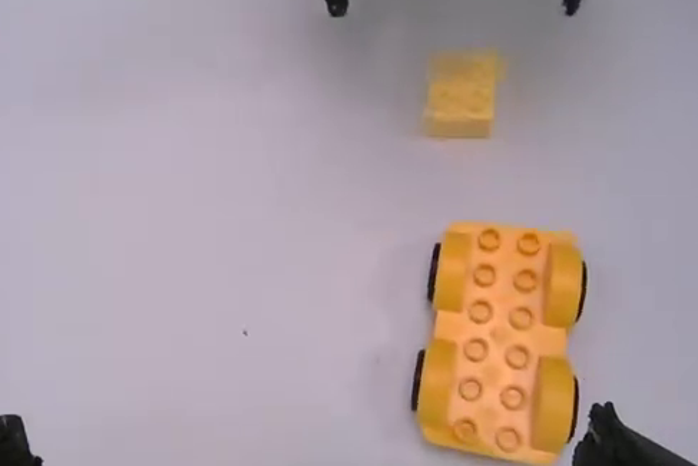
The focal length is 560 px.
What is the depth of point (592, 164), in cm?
25.9
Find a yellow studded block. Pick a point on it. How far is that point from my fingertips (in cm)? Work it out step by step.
Where the fingertips would meet: pixel (300, 450), depth ~ 9.5 cm
Yellow studded block: pixel (465, 78), depth ~ 27.2 cm
Forward = object depth - fingertip depth = 27.2 - 9.5 = 17.7 cm
Right of the fingertips ~ 8.1 cm
Down from the fingertips ~ -11.7 cm
Distance = sqrt(forward**2 + right**2 + down**2) = sqrt(17.7**2 + 8.1**2 + (-11.7)**2) = 22.7 cm
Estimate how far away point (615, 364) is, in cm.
22.9
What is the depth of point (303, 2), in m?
0.332
